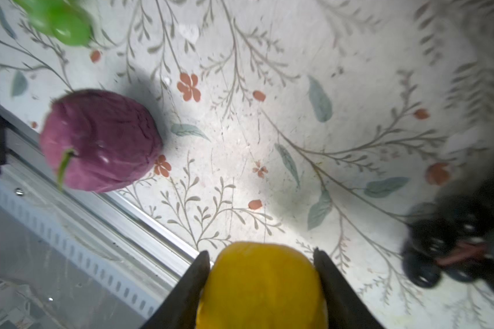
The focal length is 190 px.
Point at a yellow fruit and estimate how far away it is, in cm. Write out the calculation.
Location: (263, 287)
Edge pixels: (205, 285), (321, 285)
Apparent span = 321 - 205 = 116 px
Real span: about 4.5 cm
Distance from the camera = focal length * real span / apparent span = 190 * 4.5 / 116 = 7.4 cm
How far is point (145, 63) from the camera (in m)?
0.130
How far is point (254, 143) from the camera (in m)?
0.126
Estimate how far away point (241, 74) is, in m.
0.116
